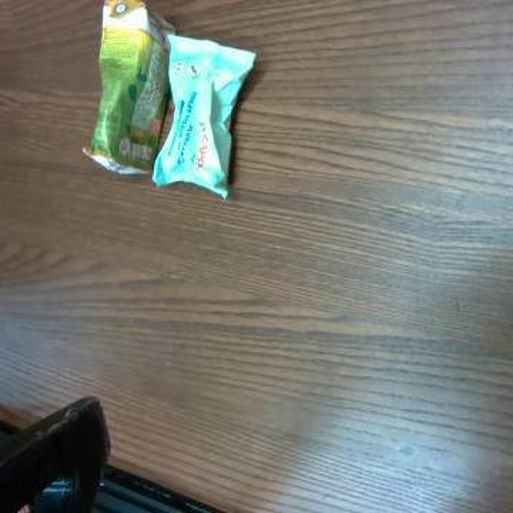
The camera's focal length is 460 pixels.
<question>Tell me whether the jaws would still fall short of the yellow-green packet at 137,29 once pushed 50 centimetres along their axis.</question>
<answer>No.</answer>
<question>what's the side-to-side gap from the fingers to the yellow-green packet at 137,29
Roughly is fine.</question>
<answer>Left by 15 centimetres.</answer>
